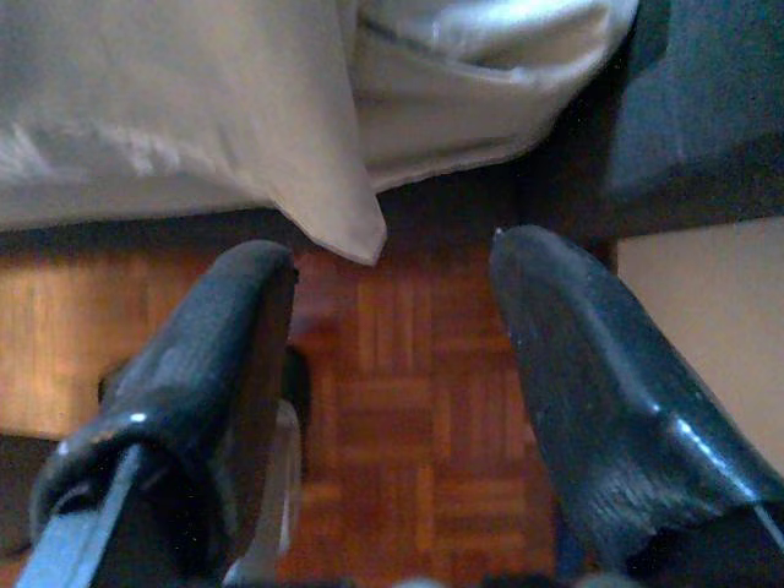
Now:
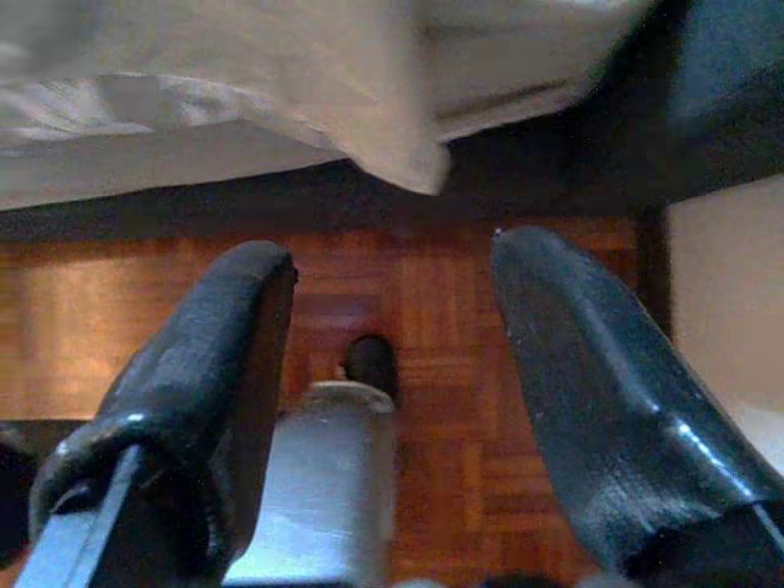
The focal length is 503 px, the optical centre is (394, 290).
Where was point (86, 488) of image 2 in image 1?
on the gripper
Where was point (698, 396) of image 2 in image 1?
on the gripper
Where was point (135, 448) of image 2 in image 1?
on the gripper
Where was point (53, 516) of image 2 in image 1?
on the gripper
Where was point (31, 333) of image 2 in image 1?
out of view
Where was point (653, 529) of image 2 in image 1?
on the gripper
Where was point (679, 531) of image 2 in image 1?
on the gripper
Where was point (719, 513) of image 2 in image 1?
on the gripper
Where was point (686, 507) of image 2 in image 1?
on the gripper
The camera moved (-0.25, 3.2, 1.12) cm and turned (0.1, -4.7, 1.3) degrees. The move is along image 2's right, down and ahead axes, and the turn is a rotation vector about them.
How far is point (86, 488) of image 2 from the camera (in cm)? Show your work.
Match in image 1: it moves with the camera, so can't triangulate
Estimated depth ~ 5.7 cm
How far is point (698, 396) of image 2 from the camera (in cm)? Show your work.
Match in image 1: it moves with the camera, so can't triangulate
Estimated depth ~ 5.7 cm
